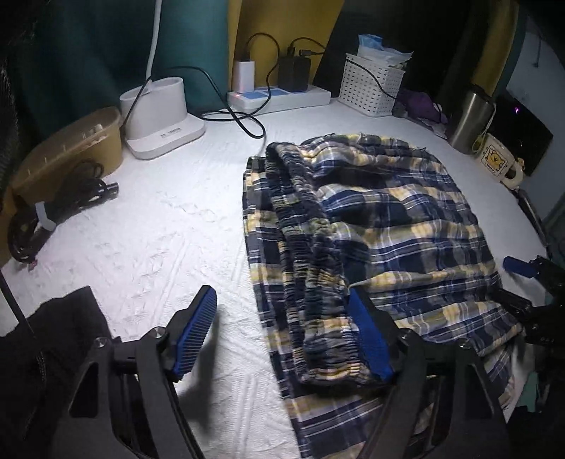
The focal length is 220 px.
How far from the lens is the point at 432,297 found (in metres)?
0.116

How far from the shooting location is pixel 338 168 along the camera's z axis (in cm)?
13.3

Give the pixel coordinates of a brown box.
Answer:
[67, 151]

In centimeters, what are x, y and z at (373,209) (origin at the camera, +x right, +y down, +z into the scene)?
(6.0, -1.5, 13.0)

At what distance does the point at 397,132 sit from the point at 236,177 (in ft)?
1.046

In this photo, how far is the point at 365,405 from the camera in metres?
0.087

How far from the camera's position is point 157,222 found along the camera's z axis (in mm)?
158

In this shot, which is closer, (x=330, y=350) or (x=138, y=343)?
(x=138, y=343)

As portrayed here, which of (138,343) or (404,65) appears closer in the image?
(138,343)

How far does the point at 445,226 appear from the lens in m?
0.139

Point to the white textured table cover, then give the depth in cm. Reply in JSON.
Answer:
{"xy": [159, 219], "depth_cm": 16.0}

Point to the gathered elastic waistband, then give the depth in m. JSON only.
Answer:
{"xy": [303, 240], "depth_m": 0.109}

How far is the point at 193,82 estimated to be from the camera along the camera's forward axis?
23.5cm

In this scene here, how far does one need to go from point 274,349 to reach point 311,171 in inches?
4.31

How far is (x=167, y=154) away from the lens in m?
0.217

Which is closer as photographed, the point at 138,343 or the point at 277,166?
the point at 138,343

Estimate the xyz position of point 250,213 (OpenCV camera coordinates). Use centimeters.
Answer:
(-2.2, -1.4, 16.3)

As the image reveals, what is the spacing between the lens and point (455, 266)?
130mm

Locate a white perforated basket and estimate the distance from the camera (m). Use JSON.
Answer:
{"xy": [370, 84], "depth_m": 0.309}

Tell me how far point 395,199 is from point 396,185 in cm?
2.6

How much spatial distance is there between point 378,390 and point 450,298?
0.084 meters
